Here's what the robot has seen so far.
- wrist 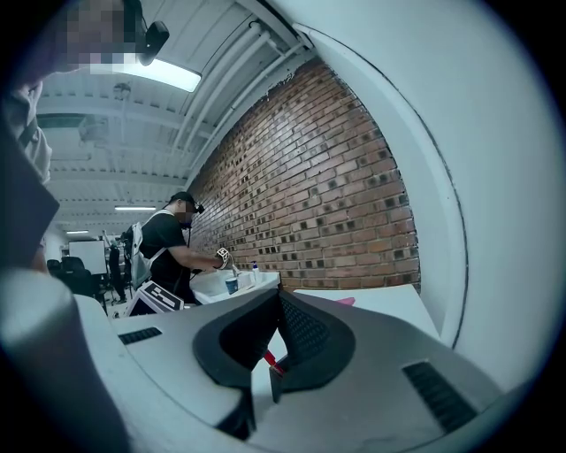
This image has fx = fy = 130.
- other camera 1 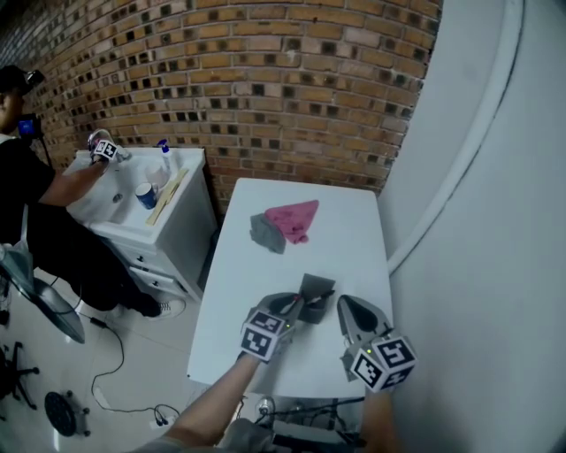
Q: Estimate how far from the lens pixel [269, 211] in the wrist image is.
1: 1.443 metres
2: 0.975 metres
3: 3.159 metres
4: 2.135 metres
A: 2: 0.975 metres
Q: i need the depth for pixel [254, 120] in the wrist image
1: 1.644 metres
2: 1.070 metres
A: 2: 1.070 metres
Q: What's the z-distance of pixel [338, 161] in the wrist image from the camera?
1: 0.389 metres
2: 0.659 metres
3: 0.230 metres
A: 2: 0.659 metres
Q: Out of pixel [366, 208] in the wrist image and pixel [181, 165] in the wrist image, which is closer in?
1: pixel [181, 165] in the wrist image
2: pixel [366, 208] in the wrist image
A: 2: pixel [366, 208] in the wrist image
